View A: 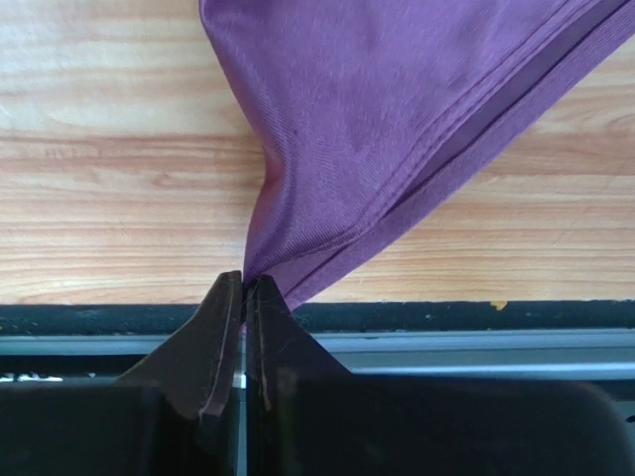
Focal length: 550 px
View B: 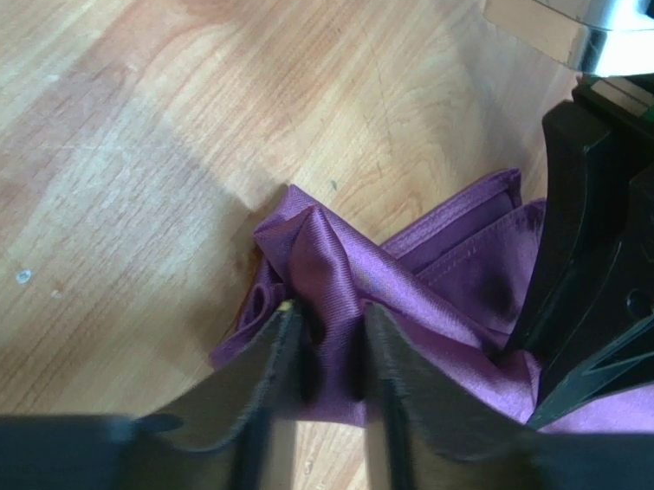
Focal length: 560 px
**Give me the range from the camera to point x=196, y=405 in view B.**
About 0.083 metres

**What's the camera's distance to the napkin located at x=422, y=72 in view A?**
About 0.151 metres

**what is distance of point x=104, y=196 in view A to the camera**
About 0.159 metres

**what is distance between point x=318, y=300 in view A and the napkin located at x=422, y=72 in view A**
About 0.090 metres

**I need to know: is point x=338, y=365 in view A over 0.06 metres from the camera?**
Yes

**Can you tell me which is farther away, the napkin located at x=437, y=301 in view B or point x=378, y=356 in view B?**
The napkin located at x=437, y=301 in view B

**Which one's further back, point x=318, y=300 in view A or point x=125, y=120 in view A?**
Point x=318, y=300 in view A

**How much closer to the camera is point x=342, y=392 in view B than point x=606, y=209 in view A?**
0.058 metres

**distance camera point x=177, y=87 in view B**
About 0.141 metres

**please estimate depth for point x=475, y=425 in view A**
About 0.034 metres

